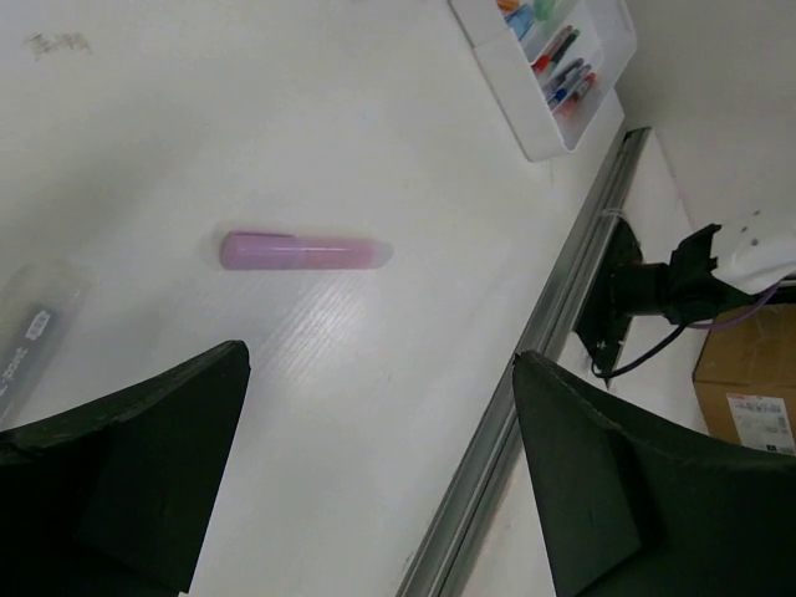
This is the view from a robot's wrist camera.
Hey, which is nearer the camera, the pastel purple marker seen at <244, 249> or the white divided tray seen at <545, 133>?
pastel purple marker

Could you tell me the width of the pastel purple marker seen at <244, 249>? Measure in m. Digits only.
0.021

